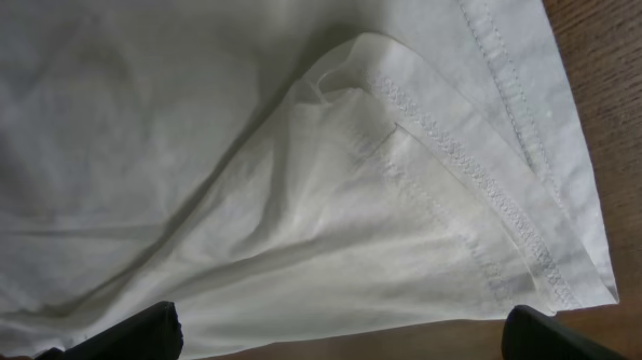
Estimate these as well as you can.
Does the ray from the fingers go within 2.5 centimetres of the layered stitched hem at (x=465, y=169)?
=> no
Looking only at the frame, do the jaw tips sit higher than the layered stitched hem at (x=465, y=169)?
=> no
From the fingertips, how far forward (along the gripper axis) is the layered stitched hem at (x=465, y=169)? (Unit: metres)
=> 0.064
